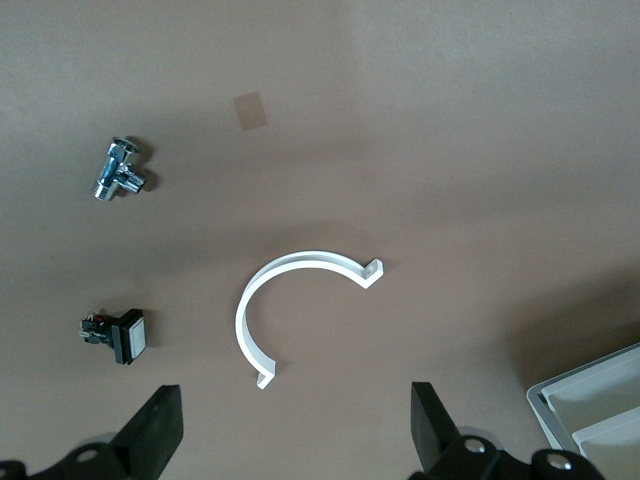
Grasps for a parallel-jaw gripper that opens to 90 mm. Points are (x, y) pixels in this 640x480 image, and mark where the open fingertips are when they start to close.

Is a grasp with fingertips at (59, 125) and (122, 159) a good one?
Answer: No

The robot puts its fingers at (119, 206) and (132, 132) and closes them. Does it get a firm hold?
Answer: Yes

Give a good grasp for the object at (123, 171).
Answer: [[96, 158], [158, 187]]

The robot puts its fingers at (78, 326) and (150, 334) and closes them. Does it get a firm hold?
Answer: Yes

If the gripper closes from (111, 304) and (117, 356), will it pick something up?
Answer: Yes

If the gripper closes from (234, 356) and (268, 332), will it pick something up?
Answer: Yes

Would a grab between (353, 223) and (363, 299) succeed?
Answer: No

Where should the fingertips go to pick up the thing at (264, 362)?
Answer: [[245, 270], [268, 287]]

